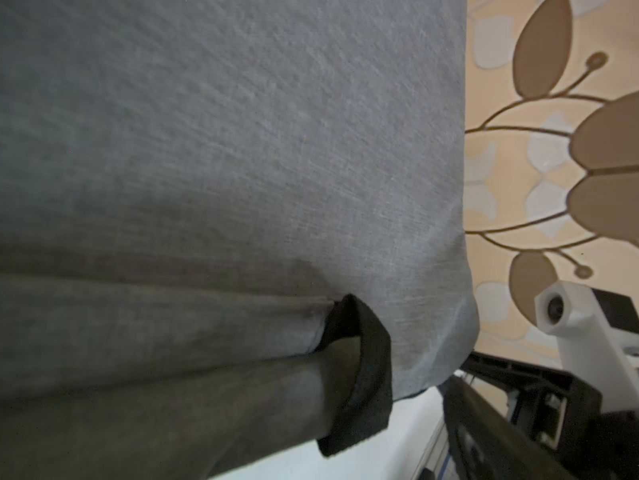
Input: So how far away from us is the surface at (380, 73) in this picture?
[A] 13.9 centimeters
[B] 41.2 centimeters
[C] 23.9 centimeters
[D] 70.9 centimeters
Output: A
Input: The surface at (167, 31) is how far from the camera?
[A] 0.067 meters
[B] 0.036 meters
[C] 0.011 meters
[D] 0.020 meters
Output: A
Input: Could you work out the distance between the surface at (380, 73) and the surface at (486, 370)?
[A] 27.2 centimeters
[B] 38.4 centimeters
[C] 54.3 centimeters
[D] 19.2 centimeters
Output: D
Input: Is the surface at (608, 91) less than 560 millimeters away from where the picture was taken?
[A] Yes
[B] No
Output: A
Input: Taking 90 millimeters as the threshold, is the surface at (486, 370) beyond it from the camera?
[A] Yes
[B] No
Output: A
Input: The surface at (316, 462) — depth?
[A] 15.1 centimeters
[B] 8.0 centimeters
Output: A
